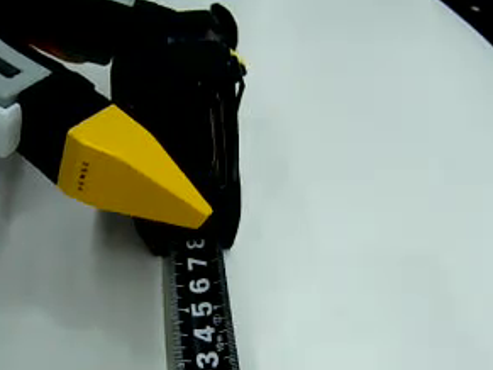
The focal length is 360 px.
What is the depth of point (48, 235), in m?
0.175
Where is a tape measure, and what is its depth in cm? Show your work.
Position in the image: (202, 352)
Edge pixels: (169, 346), (234, 338)
Span in pixels = √((234 − 169)² + (346 − 338)²) = 65 px
Real span ≈ 2.3 cm
Depth = focal length × real span / span in pixels = 360 × 2.3 / 65 = 12.7 cm
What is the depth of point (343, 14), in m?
0.290
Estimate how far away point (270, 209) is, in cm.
17.7
